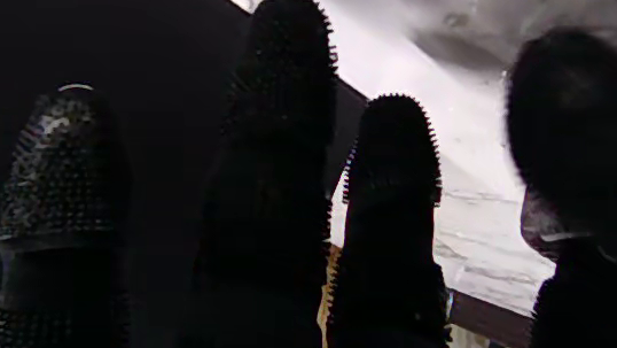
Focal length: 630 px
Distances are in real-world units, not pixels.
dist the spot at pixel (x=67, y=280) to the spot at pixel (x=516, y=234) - 26 cm
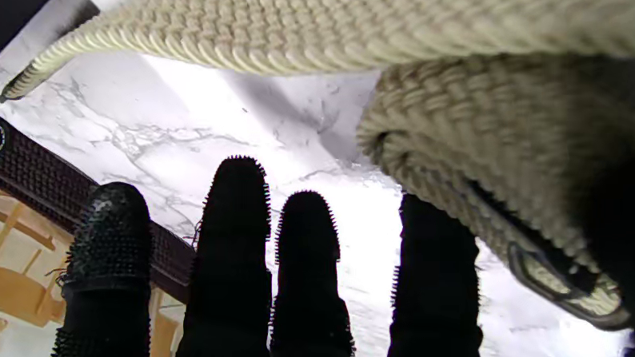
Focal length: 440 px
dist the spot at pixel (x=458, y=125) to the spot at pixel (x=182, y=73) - 12 cm
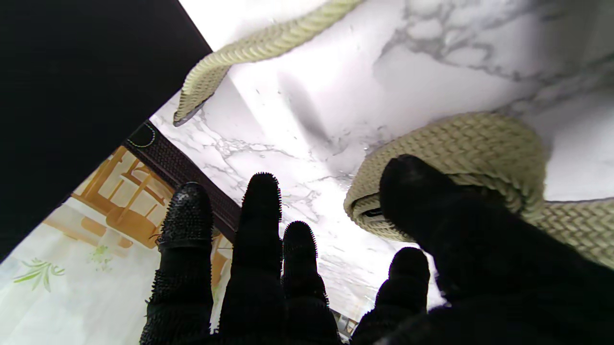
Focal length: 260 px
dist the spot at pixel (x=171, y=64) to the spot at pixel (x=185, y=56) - 1 cm
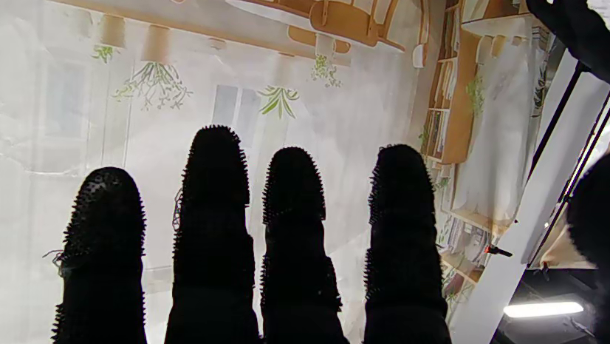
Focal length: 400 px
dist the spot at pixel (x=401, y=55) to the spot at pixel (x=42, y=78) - 66 cm
